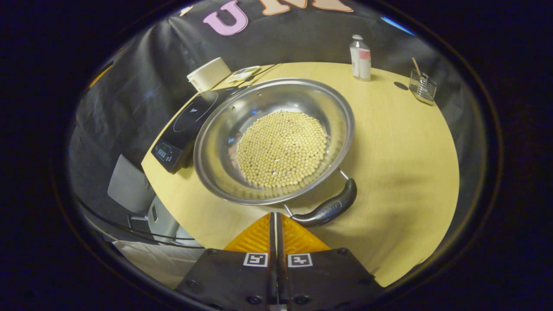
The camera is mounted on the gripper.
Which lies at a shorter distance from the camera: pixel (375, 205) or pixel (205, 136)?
pixel (375, 205)
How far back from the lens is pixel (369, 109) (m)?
around 0.255 meters
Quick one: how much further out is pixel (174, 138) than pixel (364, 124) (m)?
around 0.060 meters
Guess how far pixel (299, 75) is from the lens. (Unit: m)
around 0.411 meters
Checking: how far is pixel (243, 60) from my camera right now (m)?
around 0.553 meters
